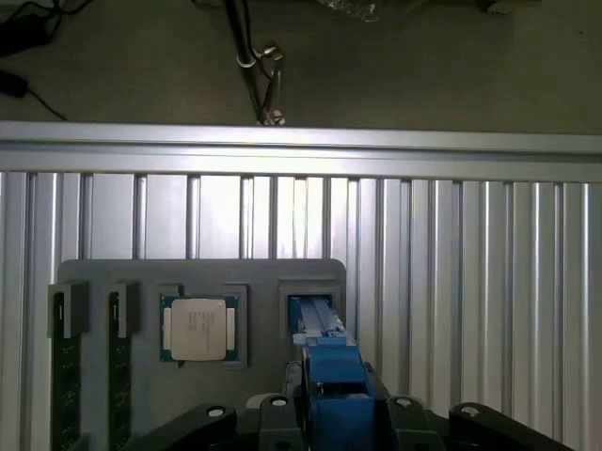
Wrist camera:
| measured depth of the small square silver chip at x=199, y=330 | 0.249 metres |
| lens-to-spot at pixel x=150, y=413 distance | 0.259 metres |
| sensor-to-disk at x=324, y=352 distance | 0.111 metres |
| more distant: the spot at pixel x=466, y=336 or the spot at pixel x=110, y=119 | the spot at pixel x=110, y=119 |
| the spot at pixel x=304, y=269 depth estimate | 0.266 metres |
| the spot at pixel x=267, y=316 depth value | 0.264 metres |
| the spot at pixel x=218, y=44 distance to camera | 1.110 metres |
